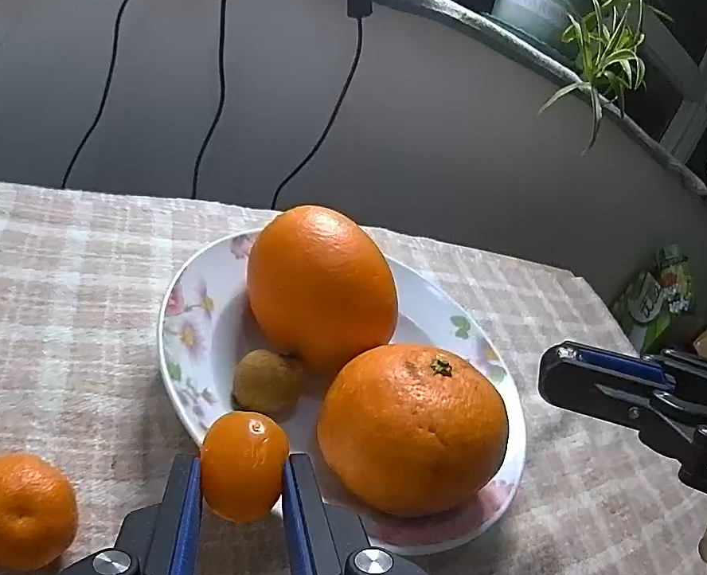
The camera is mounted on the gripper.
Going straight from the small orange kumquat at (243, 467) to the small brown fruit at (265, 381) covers 79mm.
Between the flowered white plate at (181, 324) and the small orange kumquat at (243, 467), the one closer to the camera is the small orange kumquat.
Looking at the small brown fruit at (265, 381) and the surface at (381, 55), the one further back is the surface at (381, 55).
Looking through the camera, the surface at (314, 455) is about 191mm away.
